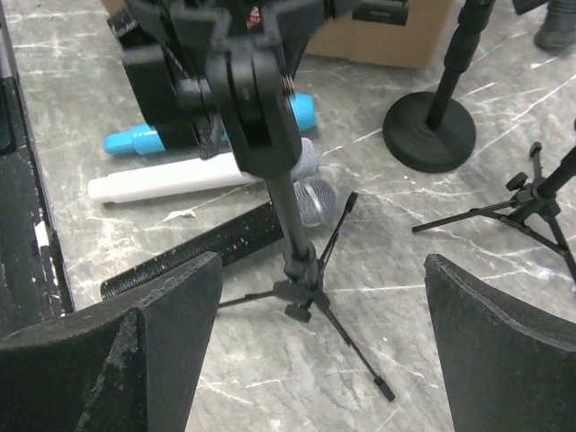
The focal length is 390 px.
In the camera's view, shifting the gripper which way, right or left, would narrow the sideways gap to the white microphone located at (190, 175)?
left

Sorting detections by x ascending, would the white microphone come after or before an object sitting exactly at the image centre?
before

